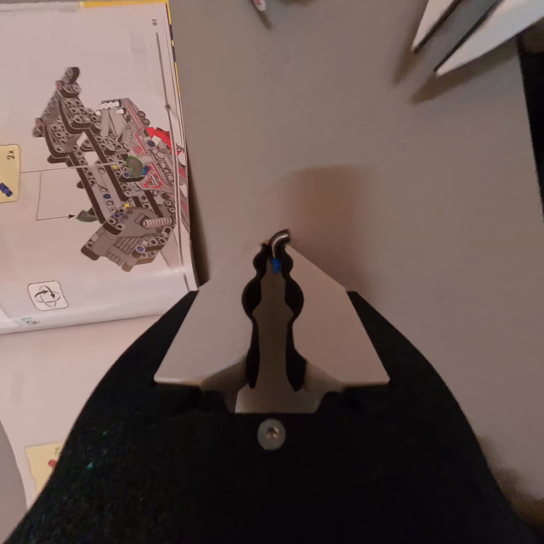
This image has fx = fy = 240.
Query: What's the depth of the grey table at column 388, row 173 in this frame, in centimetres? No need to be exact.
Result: 16 centimetres.
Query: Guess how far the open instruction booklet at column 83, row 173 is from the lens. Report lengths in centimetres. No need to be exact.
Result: 14 centimetres.
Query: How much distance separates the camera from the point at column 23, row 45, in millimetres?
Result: 141 millimetres.
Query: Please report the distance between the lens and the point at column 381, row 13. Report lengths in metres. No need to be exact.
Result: 0.15 metres.
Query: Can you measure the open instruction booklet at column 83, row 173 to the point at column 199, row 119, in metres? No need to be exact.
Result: 0.08 metres.
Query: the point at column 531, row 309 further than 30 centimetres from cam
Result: No.
